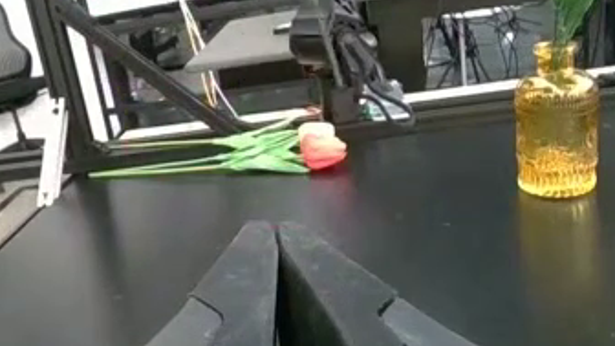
By how much does the camera's distance to point (32, 132) exceed its distance to point (537, 326) (millimetres)? No need to be exact.
=> 3094
Under 300 mm from the camera, point (414, 162)?
=> no
Is point (130, 180) or is point (456, 268) the farther one from the camera?
=> point (130, 180)
Say the depth of point (129, 17). Give it in millimetres. No need to be exact.
=> 3361
Give me the range from the camera to point (335, 118). Give it in millimetres. No need to be exact.
=> 763
Say how far point (335, 118) is from point (456, 268). Give it in millimetres. No need to be exact.
=> 336
